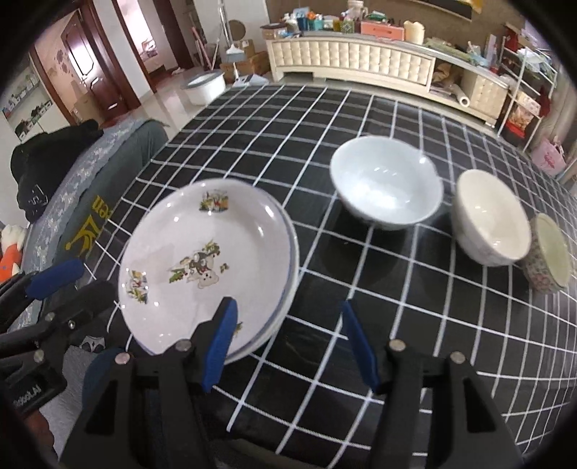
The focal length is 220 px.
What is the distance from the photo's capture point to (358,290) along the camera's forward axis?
0.641ft

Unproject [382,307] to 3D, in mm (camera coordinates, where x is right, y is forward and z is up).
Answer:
(85, 185, -57)

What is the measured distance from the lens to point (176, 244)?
215mm

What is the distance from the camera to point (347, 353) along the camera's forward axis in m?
0.171

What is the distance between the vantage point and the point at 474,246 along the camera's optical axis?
0.156m

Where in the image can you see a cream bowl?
(490, 220)

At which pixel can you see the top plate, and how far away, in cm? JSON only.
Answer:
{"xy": [206, 253], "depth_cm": 20.8}

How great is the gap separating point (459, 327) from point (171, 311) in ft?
0.930

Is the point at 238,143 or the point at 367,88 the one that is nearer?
the point at 238,143

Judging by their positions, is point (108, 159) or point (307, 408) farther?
point (108, 159)

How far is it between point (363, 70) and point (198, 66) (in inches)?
100.28

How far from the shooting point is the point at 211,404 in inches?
6.25

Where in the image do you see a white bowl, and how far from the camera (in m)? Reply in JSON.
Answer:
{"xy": [386, 188], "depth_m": 0.221}

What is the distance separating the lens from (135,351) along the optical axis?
18.7cm

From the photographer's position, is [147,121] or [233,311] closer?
[233,311]

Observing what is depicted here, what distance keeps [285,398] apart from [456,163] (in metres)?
0.382

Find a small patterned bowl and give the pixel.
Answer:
(552, 253)

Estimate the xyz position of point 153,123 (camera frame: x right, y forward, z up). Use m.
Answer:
(-0.437, 0.529, 0.391)

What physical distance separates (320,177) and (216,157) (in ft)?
0.561

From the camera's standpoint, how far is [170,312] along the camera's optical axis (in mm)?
182

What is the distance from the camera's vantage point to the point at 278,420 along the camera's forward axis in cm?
14.8
